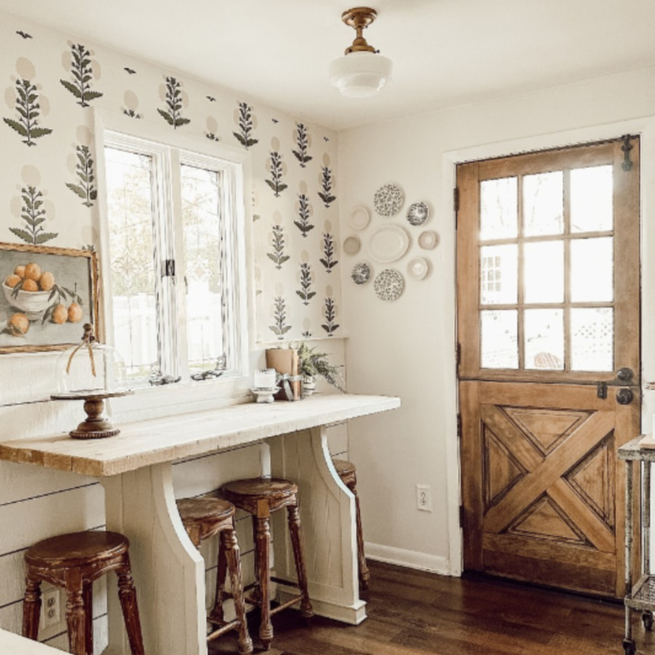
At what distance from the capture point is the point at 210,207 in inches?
133

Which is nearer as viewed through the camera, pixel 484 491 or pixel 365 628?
pixel 365 628

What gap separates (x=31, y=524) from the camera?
8.08 feet

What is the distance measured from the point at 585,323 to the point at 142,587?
2258mm

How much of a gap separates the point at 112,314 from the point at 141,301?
0.88 feet

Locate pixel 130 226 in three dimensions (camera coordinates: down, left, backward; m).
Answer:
(-0.42, 0.83, -2.99)

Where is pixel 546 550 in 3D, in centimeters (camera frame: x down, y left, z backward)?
(111, -108, -352)

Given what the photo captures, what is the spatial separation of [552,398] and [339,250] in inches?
56.6

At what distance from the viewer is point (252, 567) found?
11.1 feet

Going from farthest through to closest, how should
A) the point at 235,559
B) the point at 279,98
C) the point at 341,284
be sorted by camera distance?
1. the point at 341,284
2. the point at 279,98
3. the point at 235,559

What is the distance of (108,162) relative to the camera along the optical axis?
9.52ft

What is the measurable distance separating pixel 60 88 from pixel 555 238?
2.27m

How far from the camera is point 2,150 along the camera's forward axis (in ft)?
7.95

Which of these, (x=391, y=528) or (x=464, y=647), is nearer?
(x=464, y=647)

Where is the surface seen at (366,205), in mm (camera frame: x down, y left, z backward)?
(-683, -219, -3979)

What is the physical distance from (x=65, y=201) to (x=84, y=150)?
22 centimetres

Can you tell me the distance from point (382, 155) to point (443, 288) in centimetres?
82

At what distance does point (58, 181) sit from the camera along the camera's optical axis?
8.50ft

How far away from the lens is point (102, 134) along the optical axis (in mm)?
2740

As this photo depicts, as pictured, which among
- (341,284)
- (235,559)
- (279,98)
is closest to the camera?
(235,559)

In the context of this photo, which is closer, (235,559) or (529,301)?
(235,559)

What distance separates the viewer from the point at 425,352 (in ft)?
12.4

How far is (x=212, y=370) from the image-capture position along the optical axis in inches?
132
